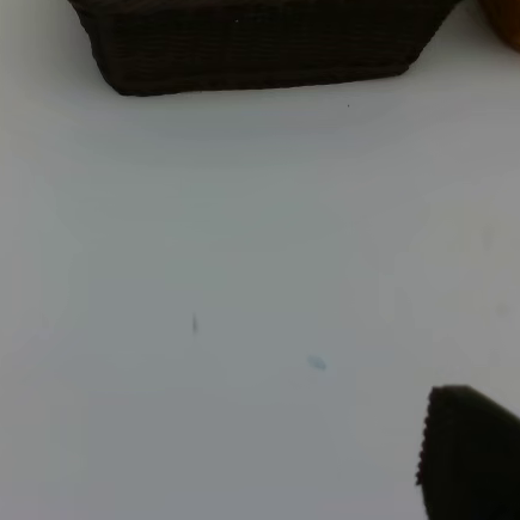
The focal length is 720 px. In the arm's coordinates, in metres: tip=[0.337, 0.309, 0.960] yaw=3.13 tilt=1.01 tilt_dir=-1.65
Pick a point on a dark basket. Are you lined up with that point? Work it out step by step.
Dark basket: pixel (261, 41)
Going straight down, the gripper lands: below the image
Offset right in the image: about 0.083 m
Offset up in the image: about 0.346 m
Image right, in the arm's axes = (cos(yaw), sin(yaw)) = (cos(3.13), sin(3.13)) = (-1.000, 0.012)
Image up, in the arm's axes = (-sin(yaw), cos(yaw)) = (-0.012, -1.000)
Move = offset right * image right + offset up * image up = 0.083 * (-1.000, 0.012) + 0.346 * (-0.012, -1.000) = (-0.087, -0.345) m
New position = tip + move = (0.337, 0.309) + (-0.087, -0.345) = (0.250, -0.036) m
Distance to move = sqrt((-0.087)^2 + (-0.345)^2) = 0.356 m
Lined up (within 0.02 m)? 0.356 >= 0.02, so no
